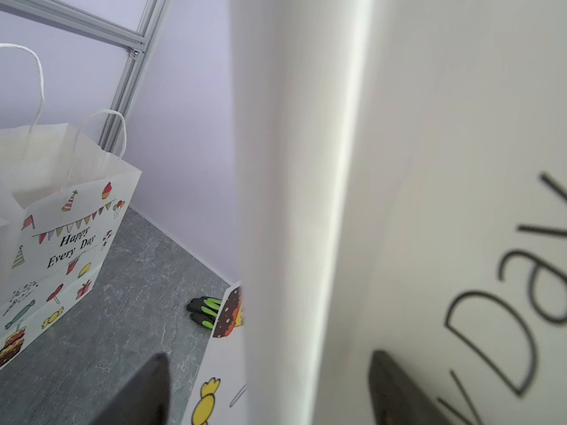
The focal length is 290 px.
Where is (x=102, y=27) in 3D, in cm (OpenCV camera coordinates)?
(-40.0, -38.3, 60.1)

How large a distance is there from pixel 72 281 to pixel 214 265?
400 millimetres

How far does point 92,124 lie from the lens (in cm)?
74.4

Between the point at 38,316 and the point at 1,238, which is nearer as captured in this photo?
the point at 1,238

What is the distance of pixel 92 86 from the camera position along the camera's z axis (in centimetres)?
67.8

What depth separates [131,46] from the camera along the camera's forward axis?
691 mm

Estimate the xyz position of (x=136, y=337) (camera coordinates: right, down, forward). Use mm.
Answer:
(-279, 221, 535)

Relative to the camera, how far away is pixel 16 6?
43.7 cm

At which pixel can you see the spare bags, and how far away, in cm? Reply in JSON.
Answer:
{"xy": [49, 199], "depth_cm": 31.7}

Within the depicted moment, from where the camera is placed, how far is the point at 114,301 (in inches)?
22.20

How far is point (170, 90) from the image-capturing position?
754 mm

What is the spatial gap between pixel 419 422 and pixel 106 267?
0.687 metres

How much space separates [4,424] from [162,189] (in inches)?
22.08

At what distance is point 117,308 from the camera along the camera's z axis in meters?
0.555

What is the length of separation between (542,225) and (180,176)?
813 millimetres

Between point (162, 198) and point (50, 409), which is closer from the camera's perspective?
point (50, 409)

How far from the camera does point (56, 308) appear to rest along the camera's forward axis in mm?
450

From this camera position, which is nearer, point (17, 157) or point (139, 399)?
point (139, 399)
